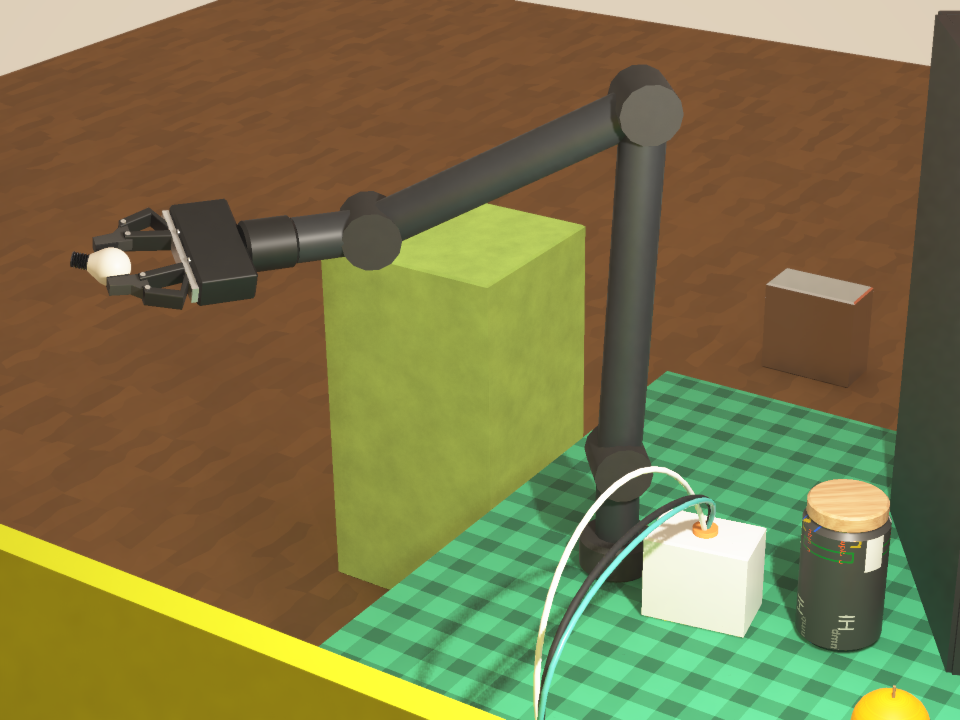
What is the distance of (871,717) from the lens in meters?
1.426

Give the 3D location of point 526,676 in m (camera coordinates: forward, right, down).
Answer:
(1.561, 0.039, 0.264)

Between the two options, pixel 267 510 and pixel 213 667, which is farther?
pixel 267 510

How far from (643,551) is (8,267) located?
3492mm

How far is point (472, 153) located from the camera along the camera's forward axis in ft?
18.140

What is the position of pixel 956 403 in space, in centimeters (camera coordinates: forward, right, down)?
(151.4, 38.5, 3.5)

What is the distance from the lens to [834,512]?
153.5 centimetres

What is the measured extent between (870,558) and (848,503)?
4.8 centimetres

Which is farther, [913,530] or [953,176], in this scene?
[913,530]

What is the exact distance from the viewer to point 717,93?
19.700 feet

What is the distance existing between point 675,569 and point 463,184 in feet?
1.229

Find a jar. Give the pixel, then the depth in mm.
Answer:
(843,565), 1542 mm

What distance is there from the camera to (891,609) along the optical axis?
164.3cm

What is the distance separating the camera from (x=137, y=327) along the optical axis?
14.644 feet

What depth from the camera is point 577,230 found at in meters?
3.230

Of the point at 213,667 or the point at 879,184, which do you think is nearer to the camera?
the point at 213,667

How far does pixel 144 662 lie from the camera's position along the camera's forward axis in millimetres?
1033

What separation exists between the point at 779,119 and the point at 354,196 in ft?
14.122
